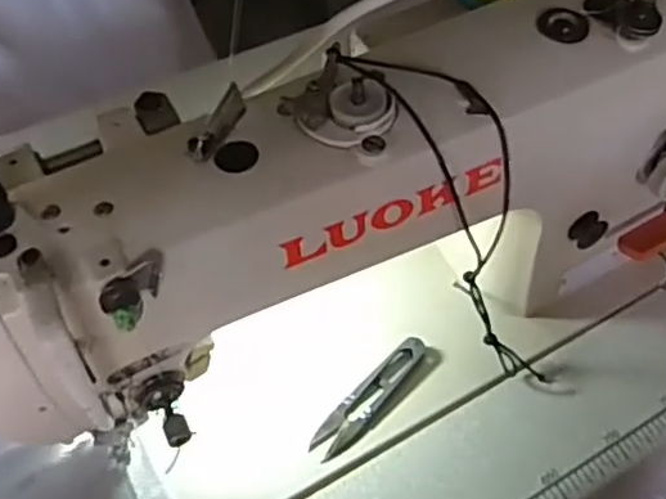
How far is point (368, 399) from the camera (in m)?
0.508
